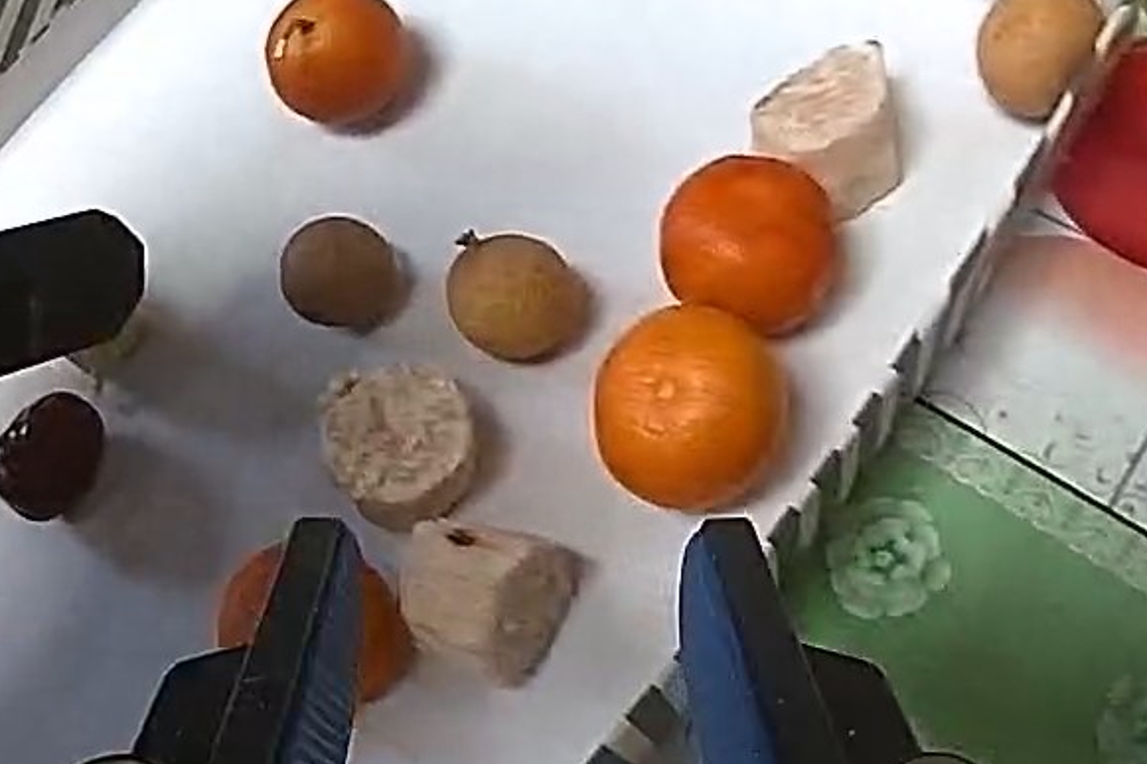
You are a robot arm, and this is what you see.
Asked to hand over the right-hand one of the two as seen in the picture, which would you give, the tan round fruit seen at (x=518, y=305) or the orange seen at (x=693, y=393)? The orange.
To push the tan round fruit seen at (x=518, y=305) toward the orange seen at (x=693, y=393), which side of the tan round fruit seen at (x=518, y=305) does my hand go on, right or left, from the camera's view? Left.
